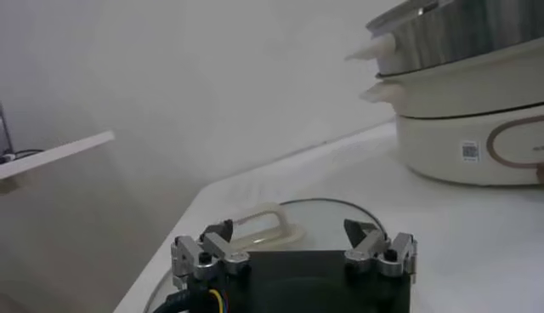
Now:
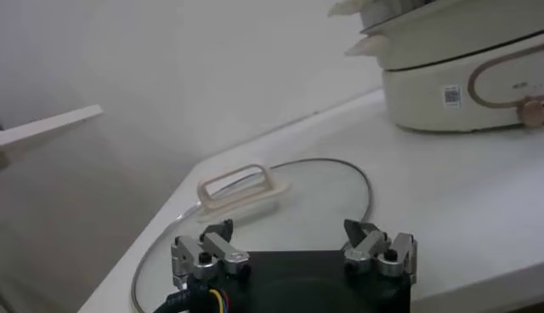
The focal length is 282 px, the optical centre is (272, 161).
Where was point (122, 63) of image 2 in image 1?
[136, 87]
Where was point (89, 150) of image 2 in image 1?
[96, 170]
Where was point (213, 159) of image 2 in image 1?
[220, 185]
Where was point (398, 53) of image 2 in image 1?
[415, 103]
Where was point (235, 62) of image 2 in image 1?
[246, 91]
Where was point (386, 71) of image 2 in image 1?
[401, 116]
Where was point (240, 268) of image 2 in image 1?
on the gripper
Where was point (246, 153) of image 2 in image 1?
[254, 182]
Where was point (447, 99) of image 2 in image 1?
[465, 154]
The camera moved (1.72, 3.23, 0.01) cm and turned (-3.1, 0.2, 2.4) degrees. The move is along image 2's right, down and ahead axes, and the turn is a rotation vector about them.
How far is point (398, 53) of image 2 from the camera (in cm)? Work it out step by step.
In image 1: (415, 103)
Lens distortion: small
Corrected for the turn = (415, 103) rotated by (3.1, -0.2, -2.4) degrees = (413, 81)
Disparity in y = 81 - 53 = 28 px
Pixels from centre = 81 - 161 = -80 px
Depth = (focal length * move down - pixels from centre * move ahead) / disparity = (282 * 3.23 - (-80) * 0.01) / 28 = (910.86 - (-0.8)) / 28 = 911.66 / 28 = 32.6 cm
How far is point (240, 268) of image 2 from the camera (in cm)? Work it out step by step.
In image 1: it moves with the camera, so can't triangulate
Depth by eye ≈ 15.4 cm
